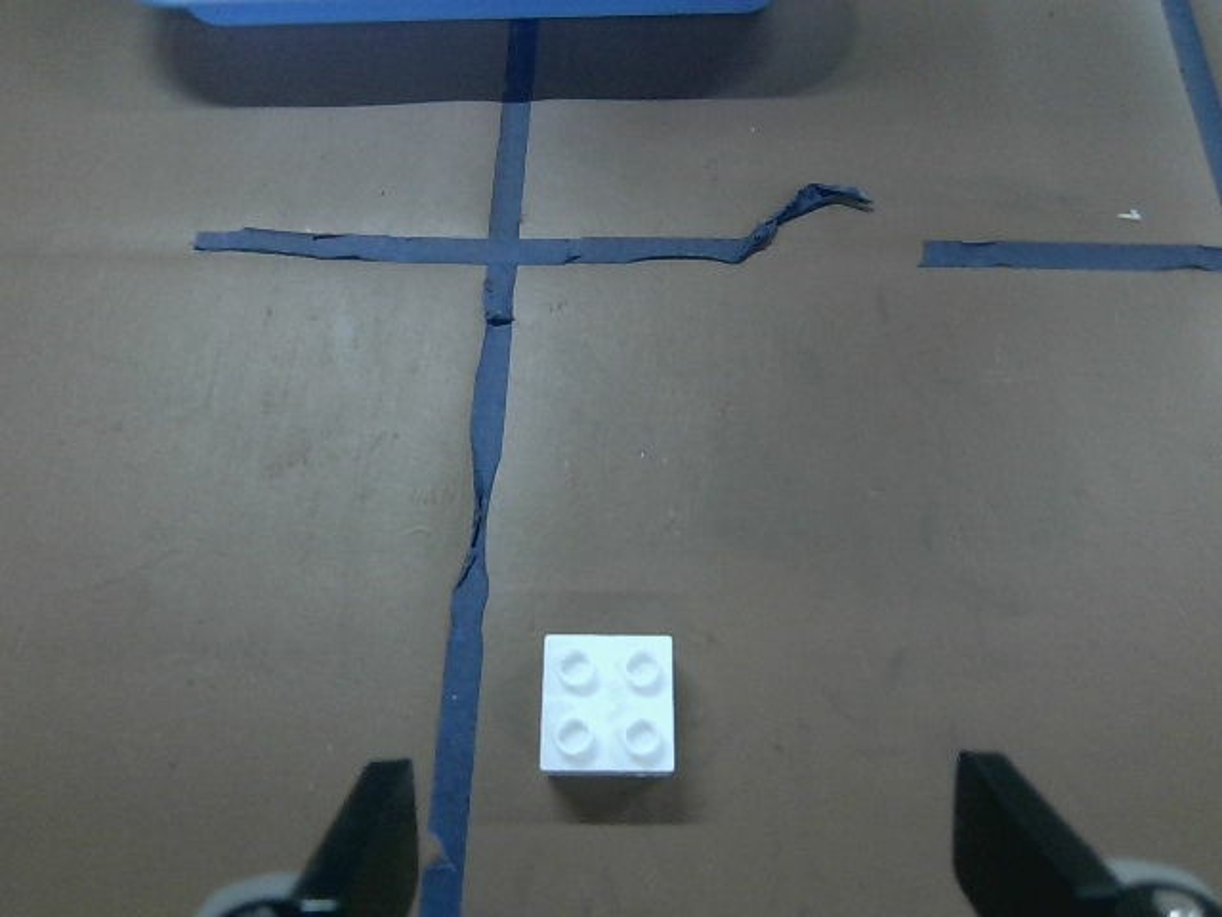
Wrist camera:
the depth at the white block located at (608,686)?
Depth: 21.4 centimetres.
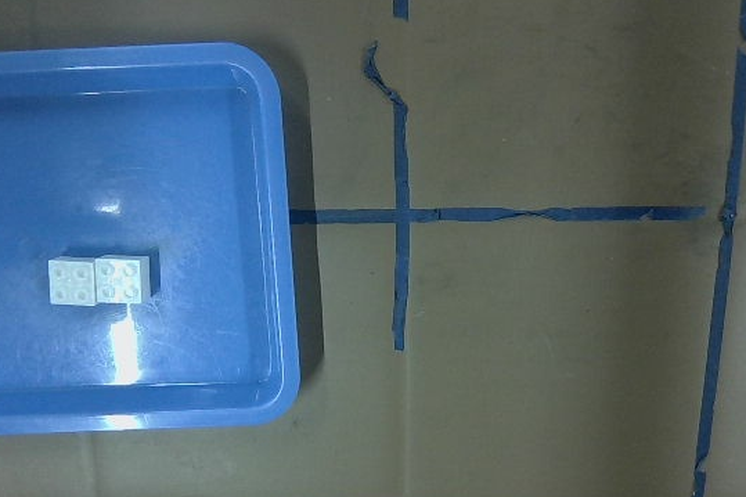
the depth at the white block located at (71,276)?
Depth: 45.7 centimetres.
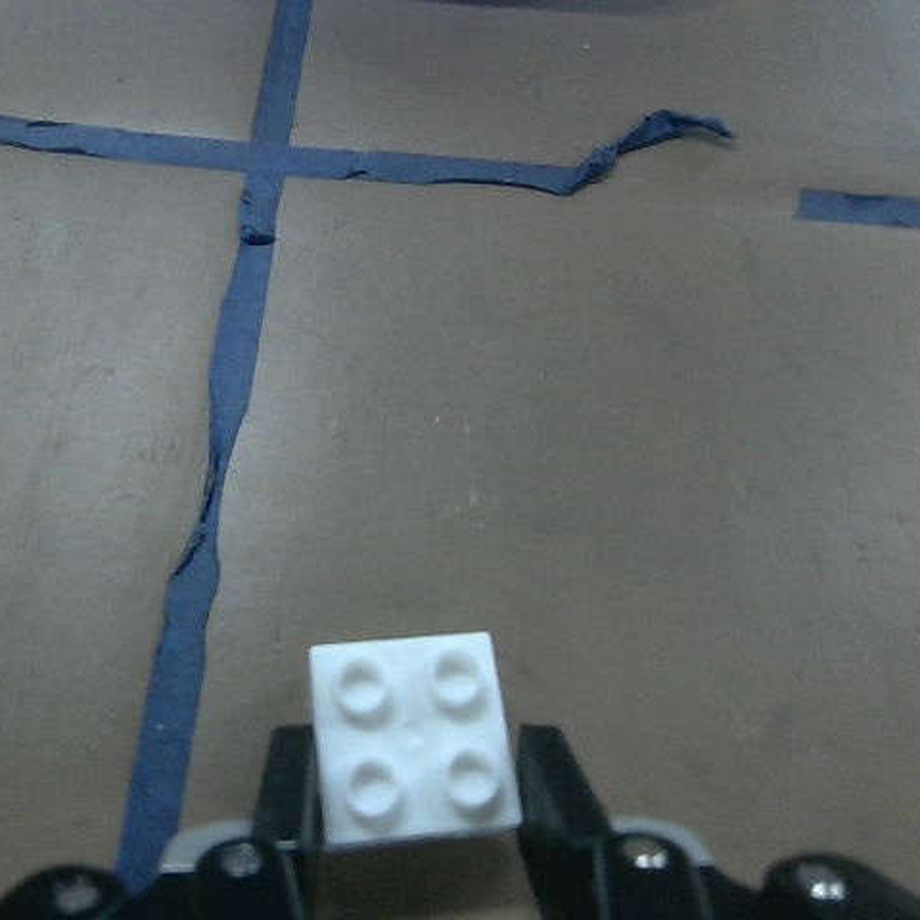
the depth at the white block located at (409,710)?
Depth: 14.8 centimetres.
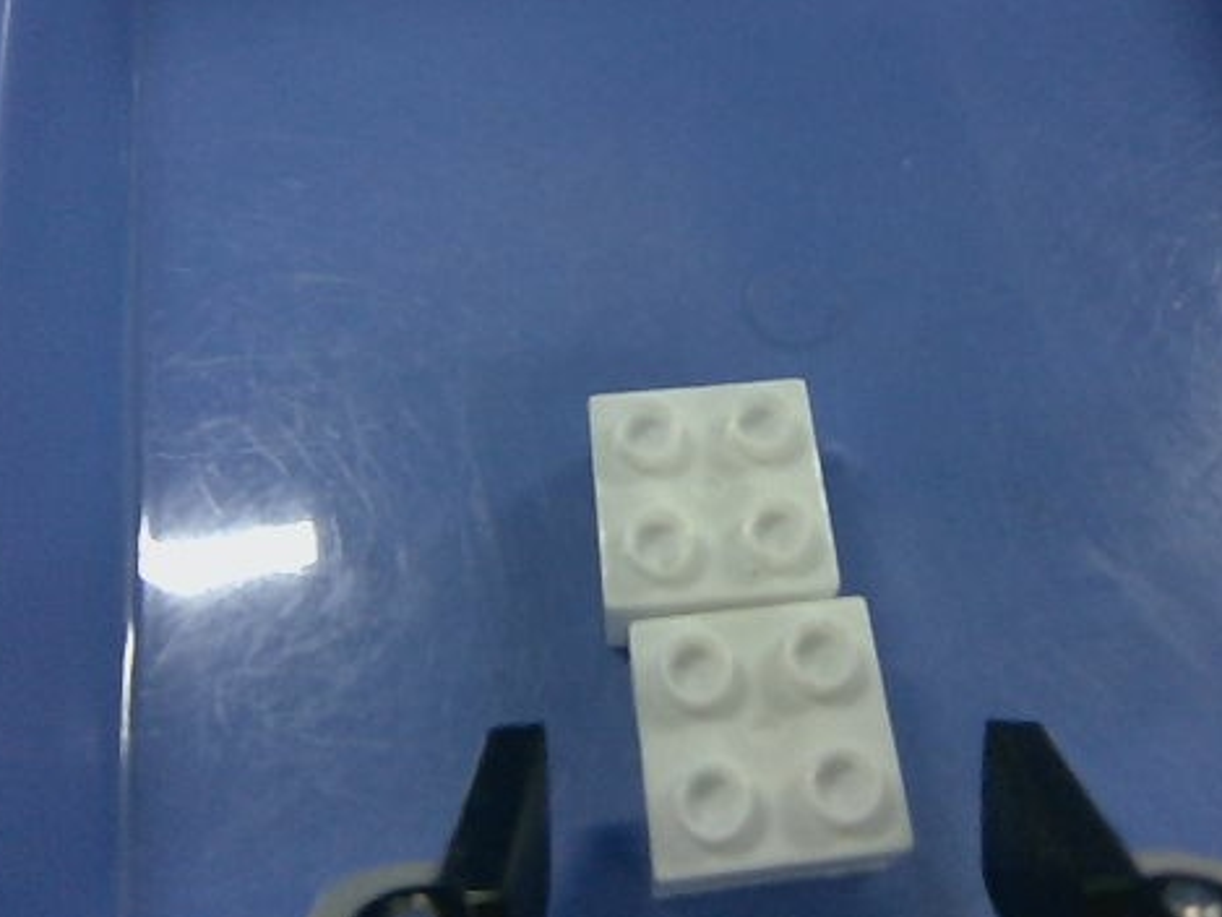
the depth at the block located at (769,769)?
Depth: 15.3 centimetres.
